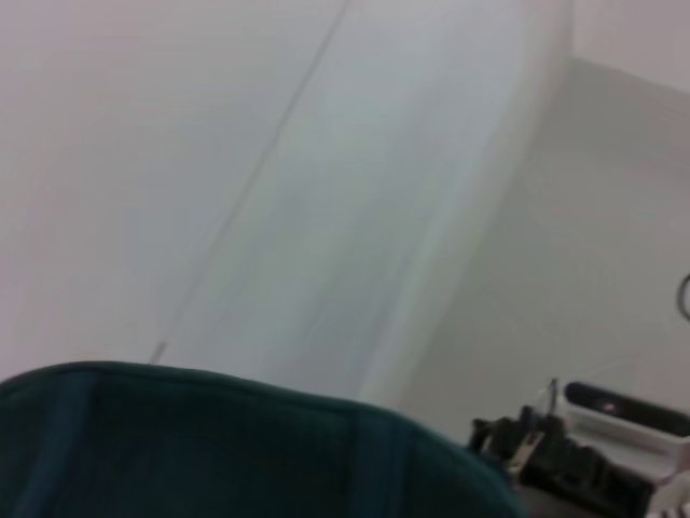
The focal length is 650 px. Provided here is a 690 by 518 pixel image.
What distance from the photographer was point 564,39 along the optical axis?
1.55 metres

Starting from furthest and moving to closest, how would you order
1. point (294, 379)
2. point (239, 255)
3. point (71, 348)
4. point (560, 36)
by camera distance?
1. point (560, 36)
2. point (294, 379)
3. point (239, 255)
4. point (71, 348)

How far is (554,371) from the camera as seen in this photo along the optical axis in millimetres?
1555

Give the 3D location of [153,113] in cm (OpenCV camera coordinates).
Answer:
(-15.1, -12.1, 54.2)

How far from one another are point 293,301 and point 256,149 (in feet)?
0.92

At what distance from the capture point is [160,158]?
568mm

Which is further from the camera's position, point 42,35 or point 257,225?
point 257,225

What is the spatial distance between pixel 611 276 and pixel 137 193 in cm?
129.4

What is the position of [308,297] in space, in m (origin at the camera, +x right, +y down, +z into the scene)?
(-0.042, 0.051, 0.937)

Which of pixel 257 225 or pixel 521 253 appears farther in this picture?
pixel 521 253

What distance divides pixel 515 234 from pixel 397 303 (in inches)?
19.11

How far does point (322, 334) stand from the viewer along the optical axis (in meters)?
1.03

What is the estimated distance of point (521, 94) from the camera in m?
1.43

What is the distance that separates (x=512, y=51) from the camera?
1.25 metres

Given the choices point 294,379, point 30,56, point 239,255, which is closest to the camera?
point 30,56

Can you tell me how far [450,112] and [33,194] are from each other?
0.77 meters

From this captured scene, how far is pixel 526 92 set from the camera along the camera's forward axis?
1.45 metres

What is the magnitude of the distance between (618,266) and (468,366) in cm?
42.4

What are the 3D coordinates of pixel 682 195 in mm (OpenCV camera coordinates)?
(808, -155, 1555)

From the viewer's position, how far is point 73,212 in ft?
1.69

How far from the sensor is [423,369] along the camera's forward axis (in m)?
1.60

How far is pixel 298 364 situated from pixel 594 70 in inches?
45.17

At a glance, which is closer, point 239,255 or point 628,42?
point 239,255
